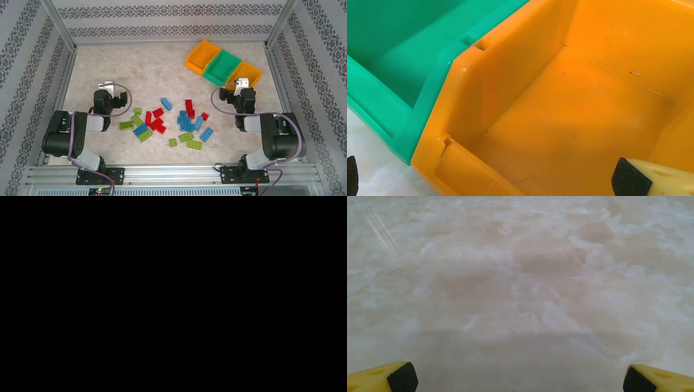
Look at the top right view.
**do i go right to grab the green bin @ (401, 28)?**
nope

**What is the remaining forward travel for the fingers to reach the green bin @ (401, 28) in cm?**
approximately 16.7 cm

